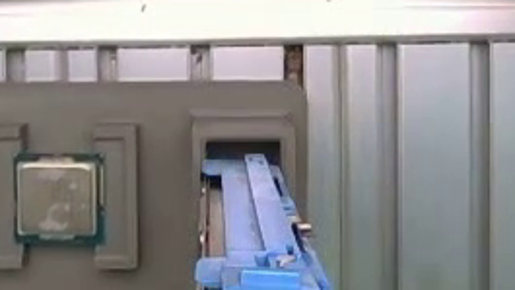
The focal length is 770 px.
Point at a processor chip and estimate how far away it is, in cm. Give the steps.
Location: (55, 185)
Edges: (16, 198), (100, 198)
Size in the image = 100 - 16 = 84 px
True size ≈ 3.4 cm
Distance = focal length × true size / size in the image = 770 × 3.4 / 84 = 31.2 cm
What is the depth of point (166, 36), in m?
0.331
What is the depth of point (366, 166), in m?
0.332
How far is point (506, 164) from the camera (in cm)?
33.2
